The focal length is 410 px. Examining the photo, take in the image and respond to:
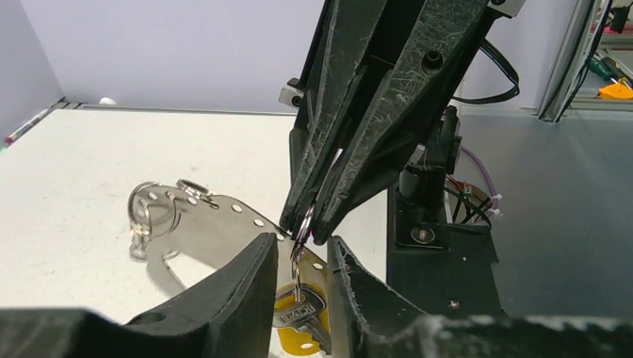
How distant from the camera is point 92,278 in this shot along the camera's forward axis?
0.509 meters

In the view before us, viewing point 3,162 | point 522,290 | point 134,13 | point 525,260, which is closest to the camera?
point 522,290

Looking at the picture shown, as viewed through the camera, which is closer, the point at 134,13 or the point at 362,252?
the point at 362,252

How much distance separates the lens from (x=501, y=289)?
47.1cm

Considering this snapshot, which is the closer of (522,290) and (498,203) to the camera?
(522,290)

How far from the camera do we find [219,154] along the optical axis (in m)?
0.713

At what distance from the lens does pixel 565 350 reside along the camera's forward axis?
31mm

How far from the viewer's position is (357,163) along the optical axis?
0.149 m

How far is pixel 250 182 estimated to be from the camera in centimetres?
64.9

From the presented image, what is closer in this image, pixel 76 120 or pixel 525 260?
pixel 525 260

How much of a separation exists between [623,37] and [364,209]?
1.015 meters

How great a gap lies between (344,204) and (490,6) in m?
0.103

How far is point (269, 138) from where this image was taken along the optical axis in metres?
0.751

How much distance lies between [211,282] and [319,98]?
0.284 feet

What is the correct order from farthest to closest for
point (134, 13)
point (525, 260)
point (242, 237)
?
point (134, 13) > point (525, 260) > point (242, 237)

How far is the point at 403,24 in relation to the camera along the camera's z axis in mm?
171

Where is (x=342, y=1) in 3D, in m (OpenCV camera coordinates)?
(0.010, -0.068, 0.159)

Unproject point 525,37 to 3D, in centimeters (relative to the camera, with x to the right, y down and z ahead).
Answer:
(36.6, -24.8, 72.1)

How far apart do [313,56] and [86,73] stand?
887 mm

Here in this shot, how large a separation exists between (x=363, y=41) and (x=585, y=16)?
67.5cm

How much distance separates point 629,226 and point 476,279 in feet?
0.813

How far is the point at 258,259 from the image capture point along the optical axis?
0.112 m

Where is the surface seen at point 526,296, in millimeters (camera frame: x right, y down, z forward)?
(241, 135, 462)
